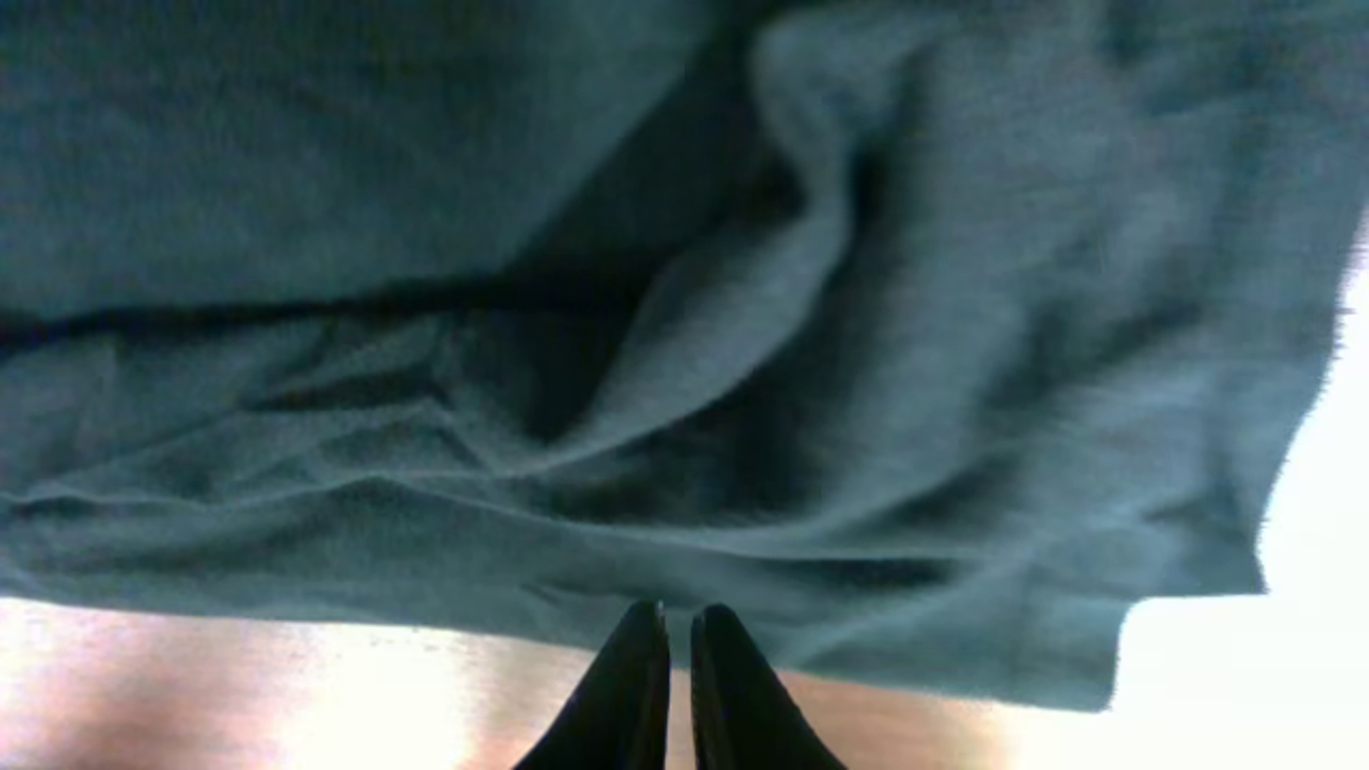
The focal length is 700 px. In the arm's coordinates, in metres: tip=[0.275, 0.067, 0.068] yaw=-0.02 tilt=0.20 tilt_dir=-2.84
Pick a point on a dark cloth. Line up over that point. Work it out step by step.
Dark cloth: at (552, 309)
Going straight down, the gripper lands at: (741, 391)
Gap right in the picture ≈ -0.046 m
Gap up in the picture ≈ 0.013 m
Picture right, in the arm's axes = (cos(yaw), sin(yaw)) = (cos(-0.02), sin(-0.02)) = (1.000, -0.020)
Picture up, in the arm's axes = (-sin(yaw), cos(yaw)) = (0.020, 1.000)
Move = gap right × picture right + gap up × picture up = -0.046 × (1.000, -0.020) + 0.013 × (0.020, 1.000) = (-0.046, 0.014) m
New position = tip + move = (0.275, 0.067) + (-0.046, 0.014) = (0.229, 0.081) m
Length of the move = √((-0.046)² + 0.014²) = 0.048 m
Lined up to begin with (within 0.02 m)? 0.048 ≥ 0.02, so no
